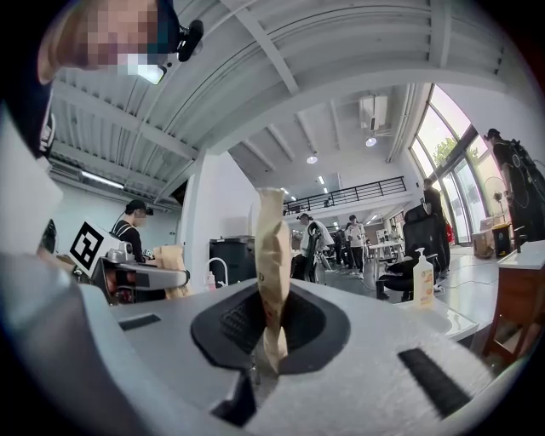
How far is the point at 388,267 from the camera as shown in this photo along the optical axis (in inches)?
42.82

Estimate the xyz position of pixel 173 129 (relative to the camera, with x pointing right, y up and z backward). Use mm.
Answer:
(-1525, 1307, -1429)

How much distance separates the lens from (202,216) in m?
1.49

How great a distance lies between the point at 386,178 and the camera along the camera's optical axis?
4.68 metres

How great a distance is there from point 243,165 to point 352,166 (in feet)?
19.00

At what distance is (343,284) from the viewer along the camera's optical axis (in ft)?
7.72

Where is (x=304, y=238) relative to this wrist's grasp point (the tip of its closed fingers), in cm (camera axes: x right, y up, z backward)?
(35.0, -20.5, -129.2)

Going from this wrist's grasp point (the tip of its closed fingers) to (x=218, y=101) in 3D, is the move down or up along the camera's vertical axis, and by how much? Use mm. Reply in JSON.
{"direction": "up", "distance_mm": 1470}

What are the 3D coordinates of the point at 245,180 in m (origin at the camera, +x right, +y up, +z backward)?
(-0.880, 1.068, -3.896)

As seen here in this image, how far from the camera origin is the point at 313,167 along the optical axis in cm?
660.3

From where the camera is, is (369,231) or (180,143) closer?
(180,143)

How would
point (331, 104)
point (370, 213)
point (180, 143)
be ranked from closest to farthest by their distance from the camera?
point (180, 143), point (331, 104), point (370, 213)

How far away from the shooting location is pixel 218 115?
140.6cm

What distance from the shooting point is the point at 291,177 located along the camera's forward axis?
23.884 ft

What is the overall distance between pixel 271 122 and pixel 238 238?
1.47 m

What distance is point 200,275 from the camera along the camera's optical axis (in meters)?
1.29

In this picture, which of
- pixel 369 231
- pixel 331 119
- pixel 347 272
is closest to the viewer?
pixel 347 272

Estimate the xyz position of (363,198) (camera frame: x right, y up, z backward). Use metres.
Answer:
(4.024, 0.725, -5.070)

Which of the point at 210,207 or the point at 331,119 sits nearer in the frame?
the point at 210,207

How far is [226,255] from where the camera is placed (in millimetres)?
1439

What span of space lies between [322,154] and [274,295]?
297.25 inches

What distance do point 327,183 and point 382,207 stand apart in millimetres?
3094

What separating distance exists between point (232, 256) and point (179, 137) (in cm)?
204.5

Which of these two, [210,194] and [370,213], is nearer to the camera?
[210,194]

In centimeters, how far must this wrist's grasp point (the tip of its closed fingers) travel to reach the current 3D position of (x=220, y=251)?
156.6

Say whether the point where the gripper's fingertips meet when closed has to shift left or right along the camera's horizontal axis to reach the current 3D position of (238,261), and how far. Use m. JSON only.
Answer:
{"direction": "left", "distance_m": 0.391}

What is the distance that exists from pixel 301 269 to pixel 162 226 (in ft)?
14.12
